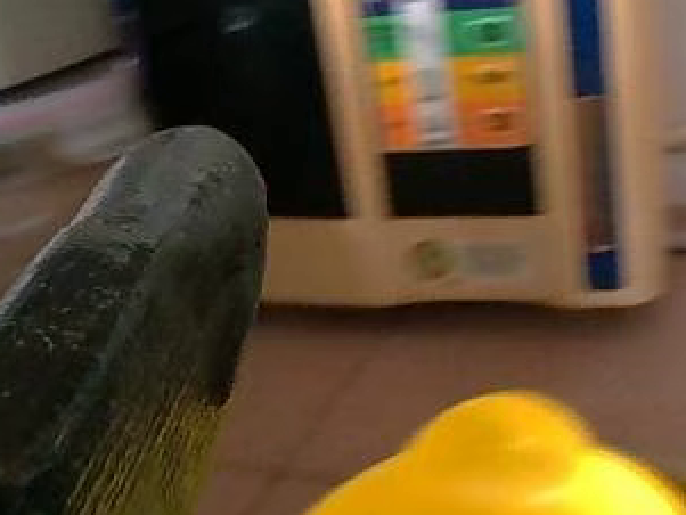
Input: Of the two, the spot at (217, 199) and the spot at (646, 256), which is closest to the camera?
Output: the spot at (217, 199)
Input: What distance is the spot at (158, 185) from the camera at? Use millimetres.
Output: ~85 millimetres
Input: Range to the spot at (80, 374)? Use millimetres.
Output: ~66 millimetres
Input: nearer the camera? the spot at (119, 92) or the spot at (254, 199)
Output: the spot at (254, 199)
